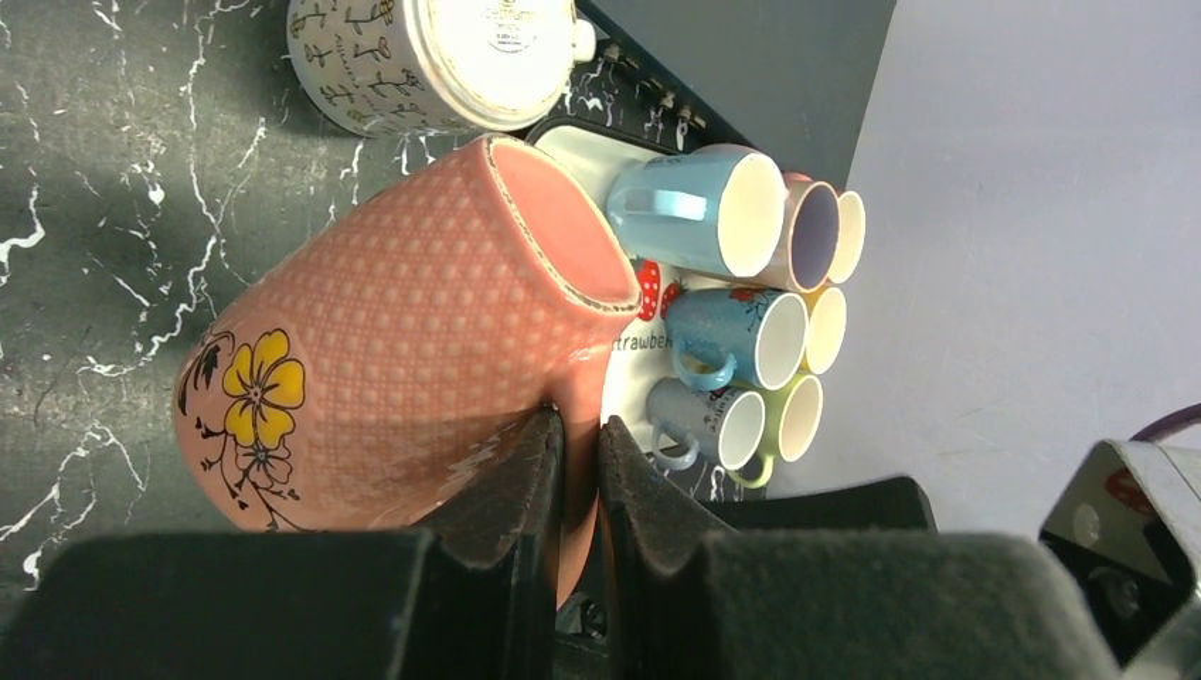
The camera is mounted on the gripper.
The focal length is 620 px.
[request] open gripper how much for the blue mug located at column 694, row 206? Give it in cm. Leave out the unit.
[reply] 7.8
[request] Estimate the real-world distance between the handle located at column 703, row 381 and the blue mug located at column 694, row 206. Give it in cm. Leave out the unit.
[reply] 15.3
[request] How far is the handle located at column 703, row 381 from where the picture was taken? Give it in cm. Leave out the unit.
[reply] 47.9
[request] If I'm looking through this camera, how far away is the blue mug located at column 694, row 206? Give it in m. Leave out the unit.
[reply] 0.380
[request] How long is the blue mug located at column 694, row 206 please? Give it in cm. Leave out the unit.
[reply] 12.7
